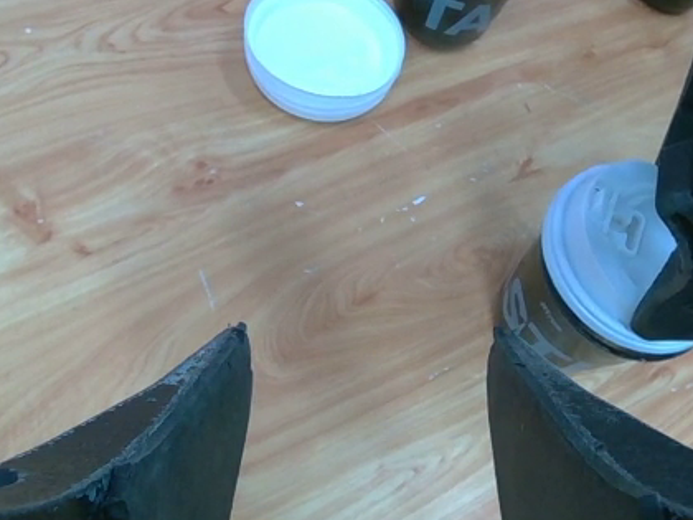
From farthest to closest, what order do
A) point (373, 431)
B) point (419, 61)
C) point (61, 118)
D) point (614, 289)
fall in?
1. point (419, 61)
2. point (61, 118)
3. point (373, 431)
4. point (614, 289)

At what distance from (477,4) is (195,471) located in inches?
14.35

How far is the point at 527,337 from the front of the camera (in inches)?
14.01

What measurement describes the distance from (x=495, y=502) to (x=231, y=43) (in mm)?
302

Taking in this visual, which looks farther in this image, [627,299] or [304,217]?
[304,217]

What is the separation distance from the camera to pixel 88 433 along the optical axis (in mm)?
92

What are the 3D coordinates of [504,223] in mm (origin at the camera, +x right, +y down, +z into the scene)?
(94, -21, 422)

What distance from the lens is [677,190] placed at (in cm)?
18.9

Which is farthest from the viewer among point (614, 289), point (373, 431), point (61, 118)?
point (61, 118)

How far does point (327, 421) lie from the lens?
36.1 centimetres

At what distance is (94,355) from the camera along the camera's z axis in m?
0.35

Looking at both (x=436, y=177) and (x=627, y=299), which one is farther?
(x=436, y=177)

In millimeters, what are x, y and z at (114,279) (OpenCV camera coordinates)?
(-118, 10, 368)

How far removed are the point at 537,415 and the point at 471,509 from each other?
276mm

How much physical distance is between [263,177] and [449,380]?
0.15 metres

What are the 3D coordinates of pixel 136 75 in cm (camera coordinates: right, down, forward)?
(-12.0, -10.6, 41.4)

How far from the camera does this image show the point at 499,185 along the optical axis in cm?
43.1

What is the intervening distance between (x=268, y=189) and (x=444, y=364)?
0.14m

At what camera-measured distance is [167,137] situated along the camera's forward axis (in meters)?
0.40

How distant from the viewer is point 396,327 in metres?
0.39

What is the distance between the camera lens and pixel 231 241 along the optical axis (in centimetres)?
38.7

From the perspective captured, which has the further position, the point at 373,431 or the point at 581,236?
the point at 373,431

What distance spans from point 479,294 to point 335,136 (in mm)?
125
